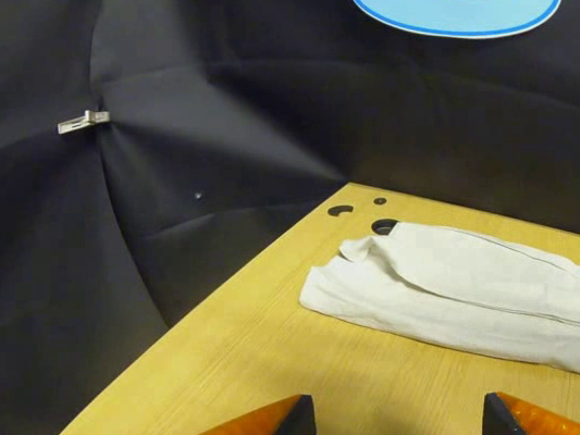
Ranking pixel (459, 353) and pixel (108, 204) by depth, the farther comes out as pixel (108, 204).
Of pixel (464, 264) and pixel (400, 143), nearest the camera position is pixel (464, 264).
The camera's distance to pixel (133, 59) is greater than its distance to pixel (519, 127) by 19.1 centimetres.
Pixel (133, 59) and pixel (459, 353) sit about 79.6 centimetres from each other.
The camera sees pixel (525, 325) at a depth of 30.7 centimetres.
The real-world distance between pixel (400, 143) and pixel (108, 204) is approximately 61.0 centimetres.
